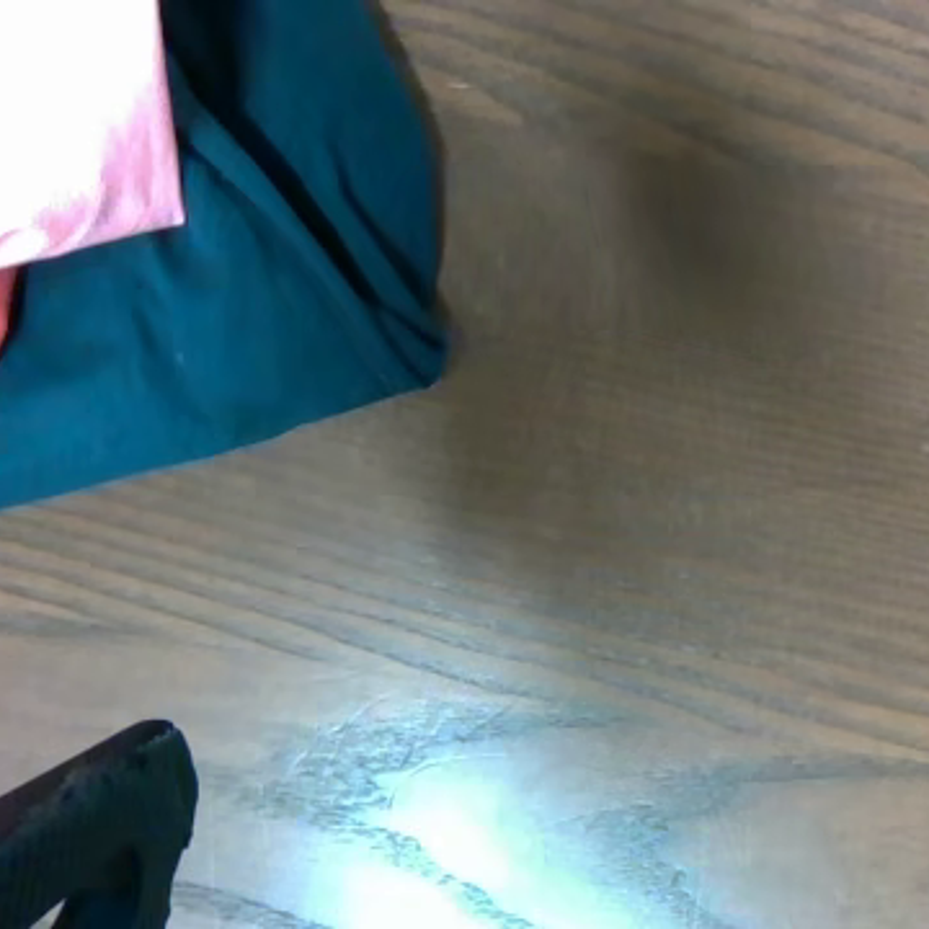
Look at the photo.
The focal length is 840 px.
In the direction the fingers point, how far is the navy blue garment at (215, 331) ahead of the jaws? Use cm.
13.5cm
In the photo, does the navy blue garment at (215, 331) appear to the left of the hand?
Yes
